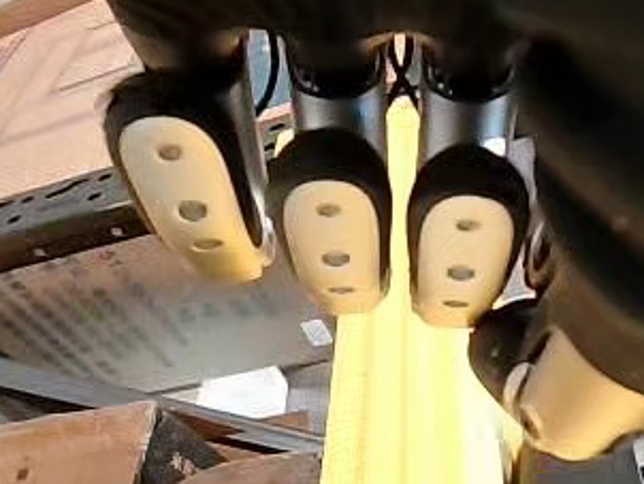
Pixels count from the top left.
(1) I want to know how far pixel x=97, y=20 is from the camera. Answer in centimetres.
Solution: Pixel x=97, y=20 sits about 100.6 centimetres away.
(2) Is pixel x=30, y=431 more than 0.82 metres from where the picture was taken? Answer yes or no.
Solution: No
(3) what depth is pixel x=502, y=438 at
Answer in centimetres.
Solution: 18.6 centimetres.
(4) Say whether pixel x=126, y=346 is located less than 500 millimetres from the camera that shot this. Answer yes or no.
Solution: No
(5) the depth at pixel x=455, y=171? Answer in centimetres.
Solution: Its depth is about 9.4 centimetres.
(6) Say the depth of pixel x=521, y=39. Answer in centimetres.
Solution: Maybe 7.1 centimetres.
